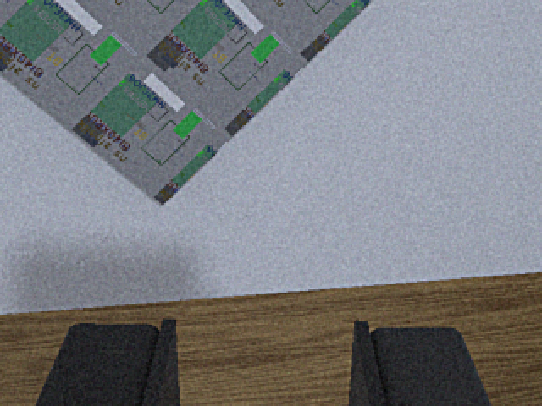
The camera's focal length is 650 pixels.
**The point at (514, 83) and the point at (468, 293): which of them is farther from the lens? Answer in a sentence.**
It would be the point at (468, 293).

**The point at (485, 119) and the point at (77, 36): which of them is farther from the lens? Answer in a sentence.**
It would be the point at (485, 119).

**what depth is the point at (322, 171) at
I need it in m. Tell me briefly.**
0.342m from the camera.

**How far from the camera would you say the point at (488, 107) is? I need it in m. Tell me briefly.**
About 0.353m.

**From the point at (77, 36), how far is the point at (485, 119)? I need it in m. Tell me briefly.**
Around 0.220m, point to point.

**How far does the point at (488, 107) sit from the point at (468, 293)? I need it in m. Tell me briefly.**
approx 0.996m

